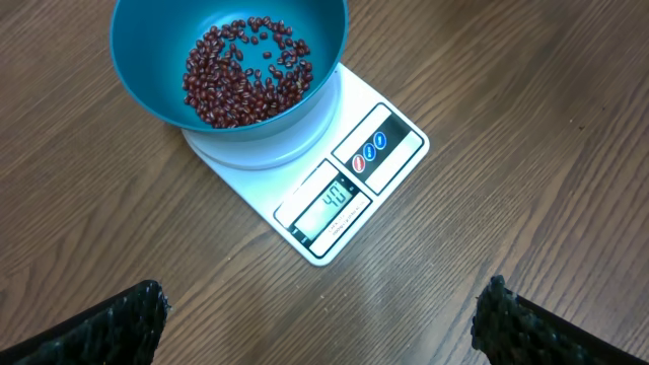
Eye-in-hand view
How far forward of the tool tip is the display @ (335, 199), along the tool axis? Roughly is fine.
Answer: Around 18cm forward.
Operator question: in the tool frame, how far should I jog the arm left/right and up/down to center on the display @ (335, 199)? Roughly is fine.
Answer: Shift 1cm right and 6cm down.
